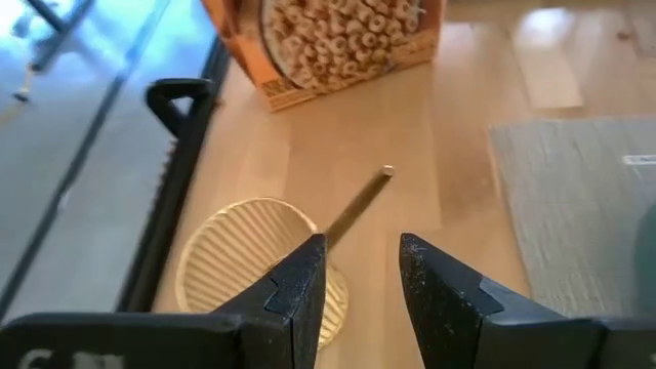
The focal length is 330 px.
Estimate how much forward motion is left before the fingertips draw level with the gold spoon at (356, 206). Answer in a sentence. Depth-wise, along the approach, the gold spoon at (356, 206) lies in front of the fingers by 17.0 centimetres.
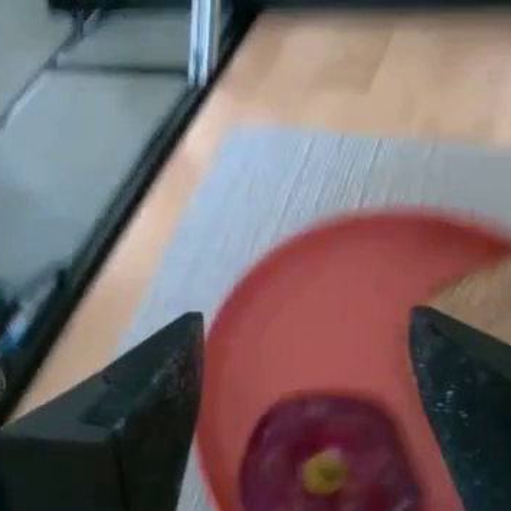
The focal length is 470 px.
Estimate how much forward motion is left before the fingertips draw level with the plate at (356, 311). Answer in a sentence. Depth-wise, along the approach, the plate at (356, 311) lies in front of the fingers by 13.7 centimetres.
